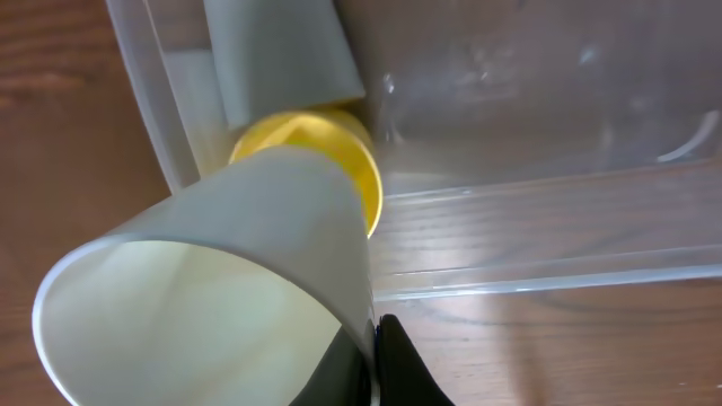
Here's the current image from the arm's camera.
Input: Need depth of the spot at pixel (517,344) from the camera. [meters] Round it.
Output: 0.31m
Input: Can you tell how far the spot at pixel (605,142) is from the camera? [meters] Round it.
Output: 0.23m
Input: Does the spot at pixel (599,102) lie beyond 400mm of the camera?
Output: no
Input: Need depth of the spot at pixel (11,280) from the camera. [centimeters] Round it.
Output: 32cm
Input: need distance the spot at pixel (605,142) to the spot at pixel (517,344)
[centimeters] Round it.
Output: 18cm
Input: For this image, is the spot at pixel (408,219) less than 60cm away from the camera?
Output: yes
